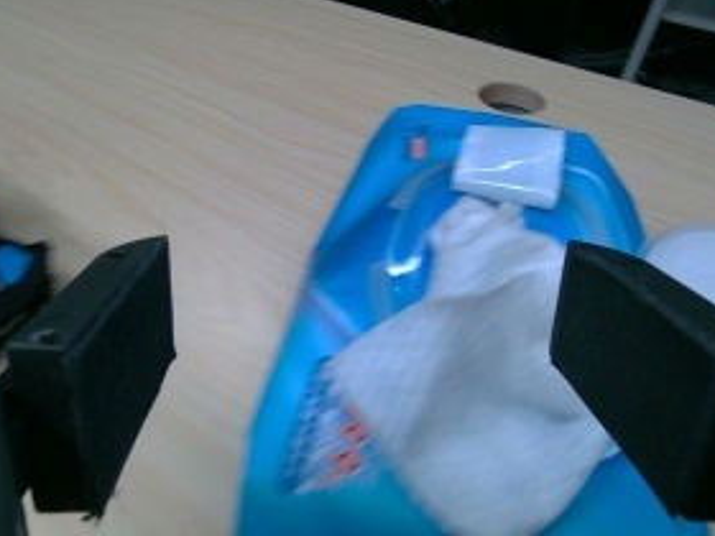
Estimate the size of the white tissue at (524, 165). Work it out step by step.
Real size ≈ 3.6 cm
Endpoints: (459, 160), (561, 169)
Size in the image = √((561 − 459)² + (169 − 160)²) = 102 px
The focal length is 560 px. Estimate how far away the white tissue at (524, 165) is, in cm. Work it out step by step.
Depth = focal length × real size / size in the image = 560 × 3.6 / 102 = 19.8 cm
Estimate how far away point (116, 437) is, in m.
0.073
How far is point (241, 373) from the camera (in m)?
0.226
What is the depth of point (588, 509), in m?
0.149
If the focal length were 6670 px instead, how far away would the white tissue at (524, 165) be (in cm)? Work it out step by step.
Depth = focal length × real size / size in the image = 6670 × 3.6 / 102 = 235.4 cm
